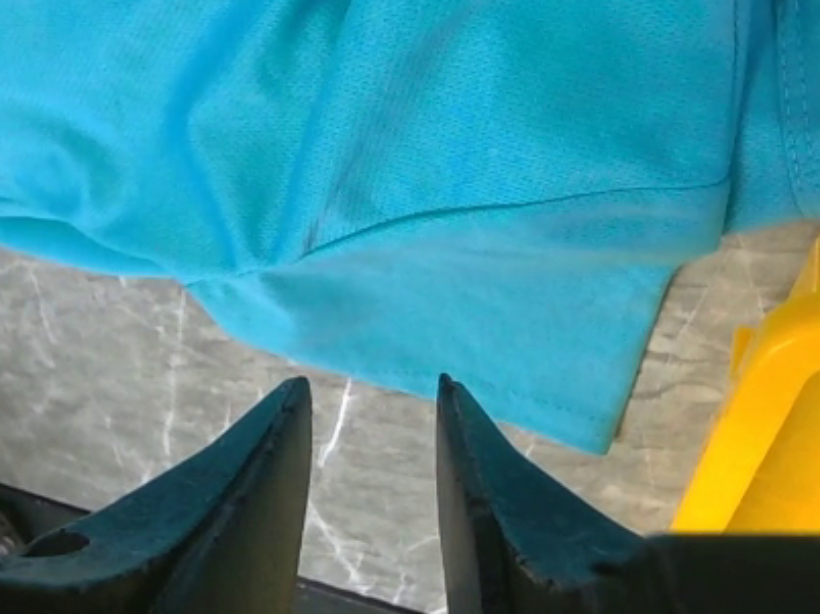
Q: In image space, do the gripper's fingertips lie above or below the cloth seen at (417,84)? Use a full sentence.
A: The gripper's fingertips appear below the cloth seen at (417,84) in the image.
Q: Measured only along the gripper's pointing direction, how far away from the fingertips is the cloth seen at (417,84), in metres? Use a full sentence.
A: The approach-axis offset between the TCP and the cloth seen at (417,84) is 0.073 metres.
